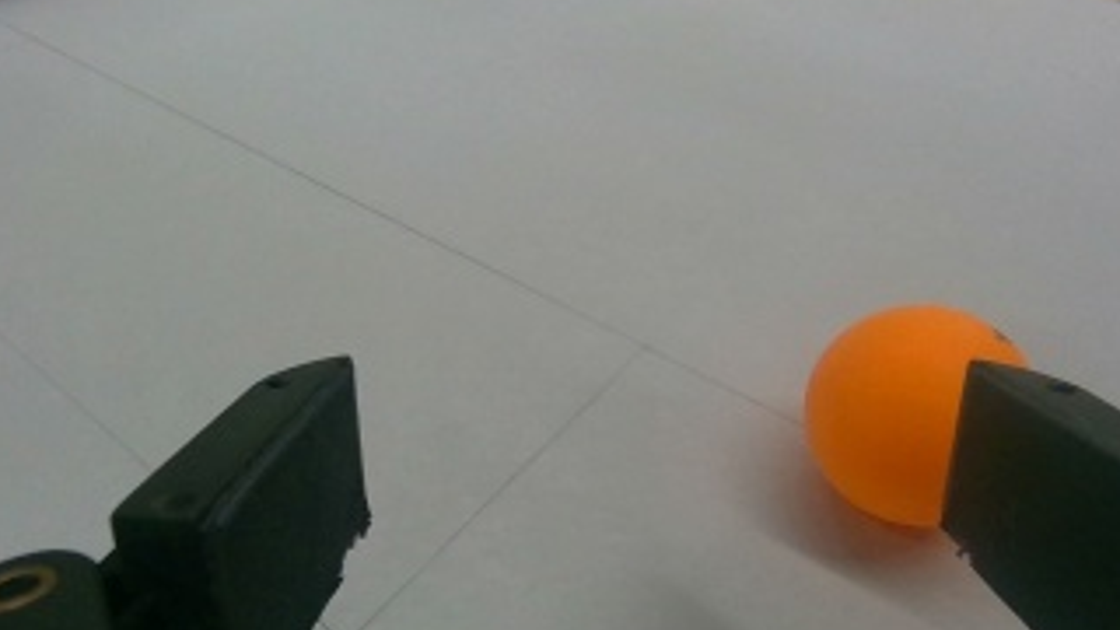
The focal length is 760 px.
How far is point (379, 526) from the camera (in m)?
0.149
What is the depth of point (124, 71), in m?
0.290
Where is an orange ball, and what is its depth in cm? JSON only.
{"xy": [887, 386], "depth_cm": 12.8}
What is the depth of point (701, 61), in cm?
28.9
